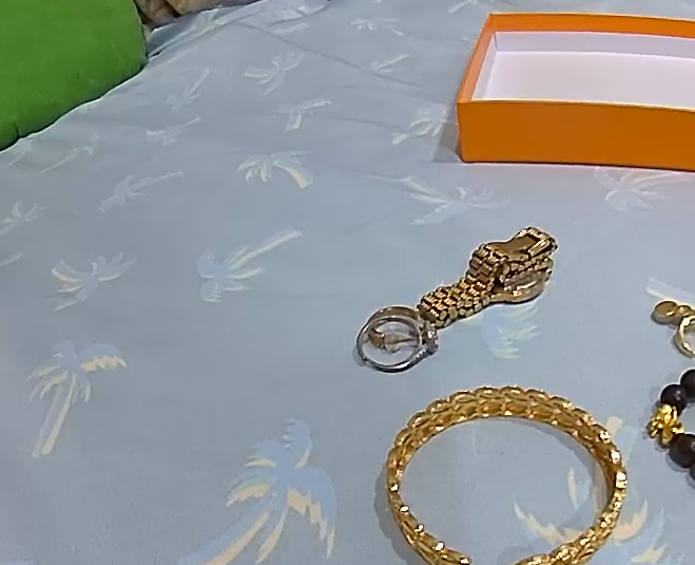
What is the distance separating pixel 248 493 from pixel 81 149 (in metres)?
0.373

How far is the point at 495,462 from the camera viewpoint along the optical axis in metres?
0.159

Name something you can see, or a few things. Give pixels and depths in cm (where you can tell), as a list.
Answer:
- silver ring (392,344)
- gold cuff bracelet (501,487)
- gold watch (496,279): 21.3 cm
- empty orange box (654,131): 27.1 cm

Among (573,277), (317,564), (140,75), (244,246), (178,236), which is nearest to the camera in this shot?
(317,564)

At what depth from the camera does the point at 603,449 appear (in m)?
0.151

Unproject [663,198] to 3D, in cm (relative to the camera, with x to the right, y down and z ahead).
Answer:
(13.5, -4.2, 25.8)

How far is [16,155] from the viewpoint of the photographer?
0.497m

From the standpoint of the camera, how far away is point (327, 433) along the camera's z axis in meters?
0.178

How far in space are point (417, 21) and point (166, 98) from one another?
0.214 m

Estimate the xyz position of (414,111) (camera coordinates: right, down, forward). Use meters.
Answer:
(0.038, -0.103, 0.377)

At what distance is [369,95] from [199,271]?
7.94 inches

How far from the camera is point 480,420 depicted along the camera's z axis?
17.2 cm

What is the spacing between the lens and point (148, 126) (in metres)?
0.453

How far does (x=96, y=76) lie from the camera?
586mm

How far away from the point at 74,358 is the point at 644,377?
20.1cm

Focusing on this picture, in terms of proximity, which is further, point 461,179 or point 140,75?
point 140,75

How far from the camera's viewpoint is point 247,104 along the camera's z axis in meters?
0.445

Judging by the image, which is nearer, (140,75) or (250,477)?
(250,477)
